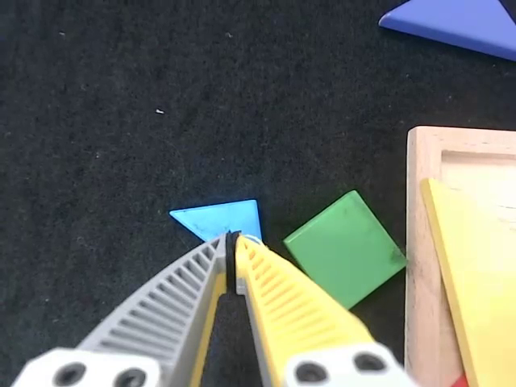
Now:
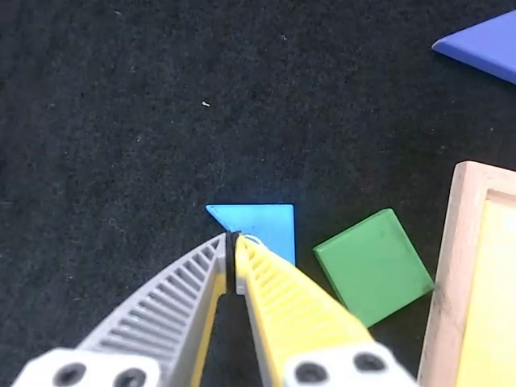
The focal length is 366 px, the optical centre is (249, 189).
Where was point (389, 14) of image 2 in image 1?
out of view
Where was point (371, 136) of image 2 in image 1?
[328, 121]
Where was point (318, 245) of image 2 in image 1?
[288, 236]
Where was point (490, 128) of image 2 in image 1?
[448, 96]
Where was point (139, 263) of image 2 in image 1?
[112, 277]
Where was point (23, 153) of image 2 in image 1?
out of view
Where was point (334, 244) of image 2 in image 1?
[302, 234]
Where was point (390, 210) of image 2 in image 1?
[355, 192]
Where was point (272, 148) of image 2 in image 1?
[231, 146]
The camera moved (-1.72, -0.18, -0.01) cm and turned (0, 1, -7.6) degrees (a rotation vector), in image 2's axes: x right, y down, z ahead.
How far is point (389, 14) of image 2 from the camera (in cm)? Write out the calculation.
Match in image 1: out of view, so can't triangulate
Estimated depth ≈ 16.3 cm
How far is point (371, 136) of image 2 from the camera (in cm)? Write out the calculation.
Match in image 1: (328, 121)
Lens distortion: small
Corrected for the turn = (328, 121) rotated by (0, -1, 7.6) degrees = (330, 132)
Shift in x = 330 - 371 = -41 px
Pixels from centre = 330 - 249 = 81 px
Depth = (focal length × move right - pixels from centre × move ahead) / shift = (366 × (-1.72) - 81 × (-0.01)) / (-41) = (-629.52 - (-0.81)) / (-41) = -628.71 / (-41) = 15.3 cm
